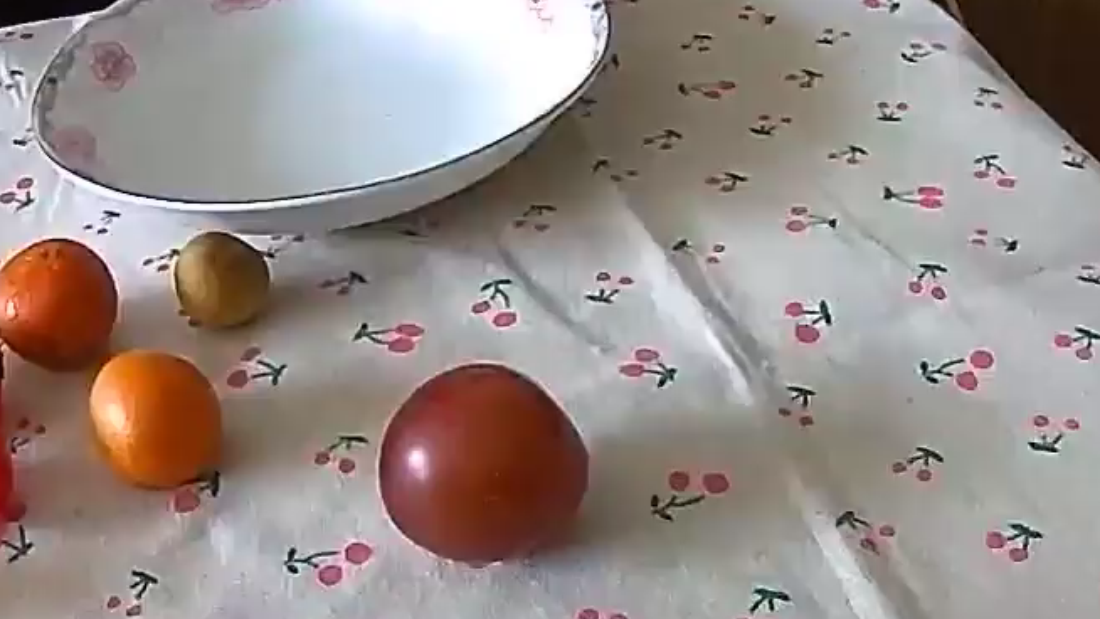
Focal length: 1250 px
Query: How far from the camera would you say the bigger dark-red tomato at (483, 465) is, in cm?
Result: Measured from the camera, the bigger dark-red tomato at (483, 465) is 24.1 cm away.
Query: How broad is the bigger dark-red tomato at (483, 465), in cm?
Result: To grasp the bigger dark-red tomato at (483, 465), the gripper must open about 4.2 cm.
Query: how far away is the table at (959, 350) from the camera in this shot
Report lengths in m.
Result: Relative to the camera, the table at (959, 350) sits at a depth of 0.301 m.
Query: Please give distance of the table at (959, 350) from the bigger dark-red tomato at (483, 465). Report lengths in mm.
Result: The table at (959, 350) and the bigger dark-red tomato at (483, 465) are 132 mm apart.
